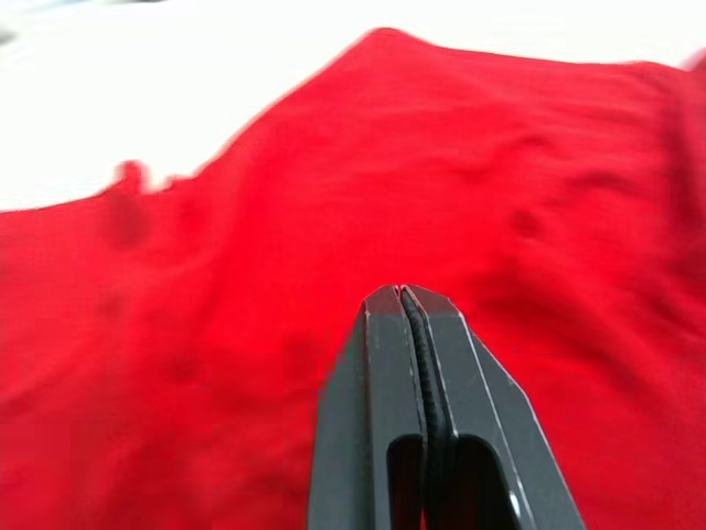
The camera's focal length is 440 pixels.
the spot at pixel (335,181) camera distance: 20.9cm
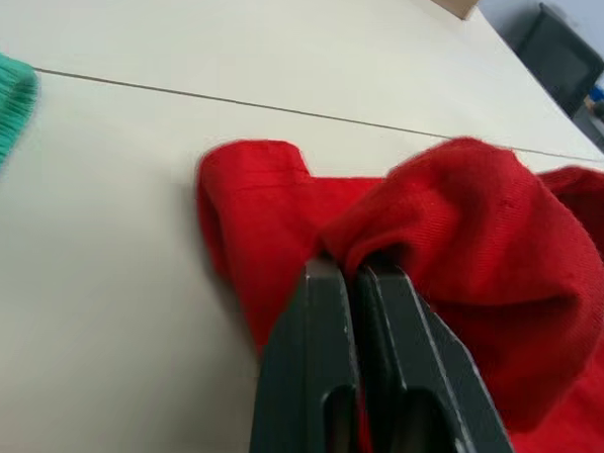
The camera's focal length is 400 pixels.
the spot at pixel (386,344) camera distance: 6.2cm
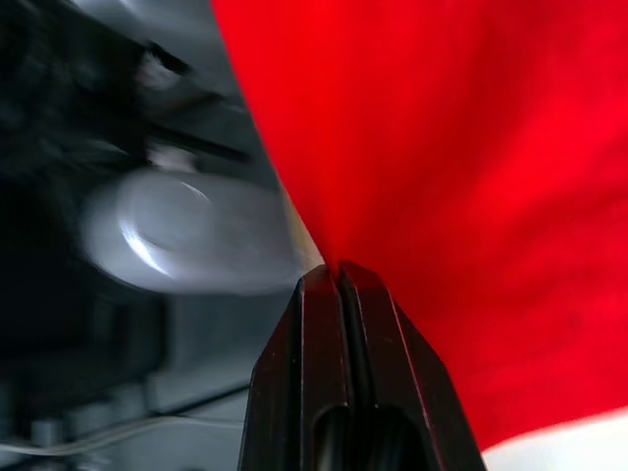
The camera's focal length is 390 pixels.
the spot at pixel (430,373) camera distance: 6.3cm
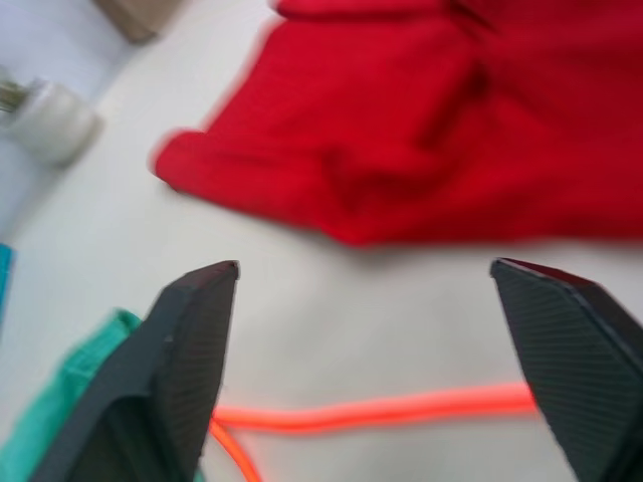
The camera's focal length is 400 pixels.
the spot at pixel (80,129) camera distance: 51.6cm
